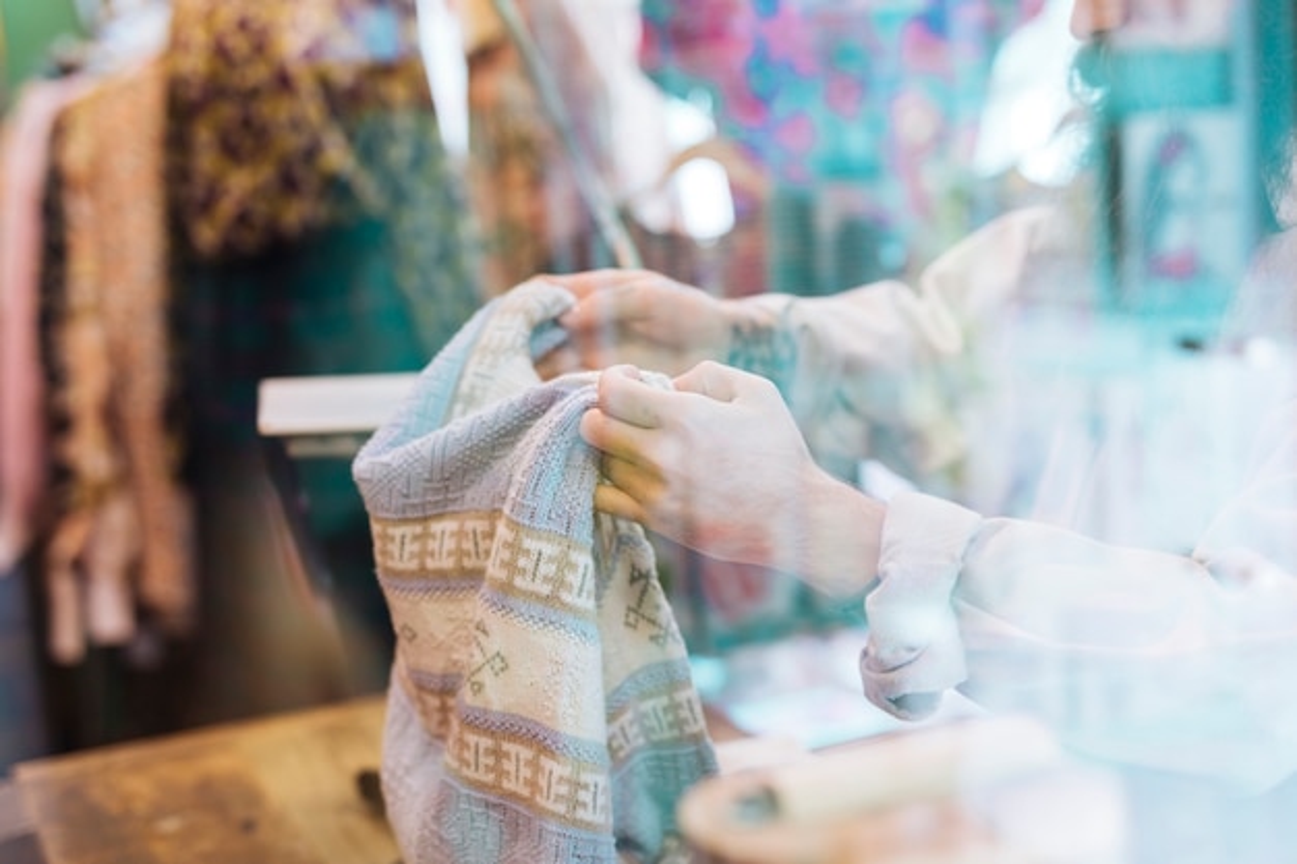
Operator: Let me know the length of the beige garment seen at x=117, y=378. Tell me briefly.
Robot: Around 68 cm long.
